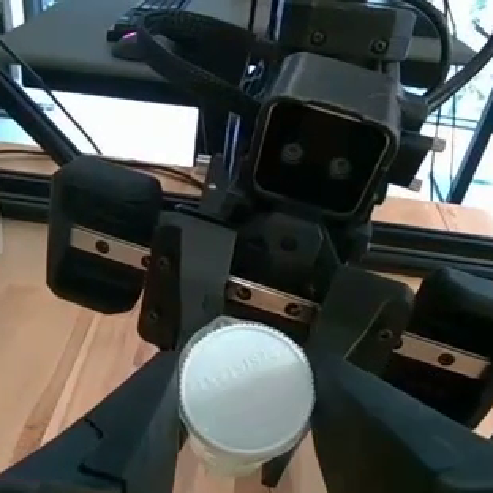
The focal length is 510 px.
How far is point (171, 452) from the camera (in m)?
0.090
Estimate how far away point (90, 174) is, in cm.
19.4
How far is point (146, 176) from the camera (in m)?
0.201
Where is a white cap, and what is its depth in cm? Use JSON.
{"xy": [245, 391], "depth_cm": 9.6}
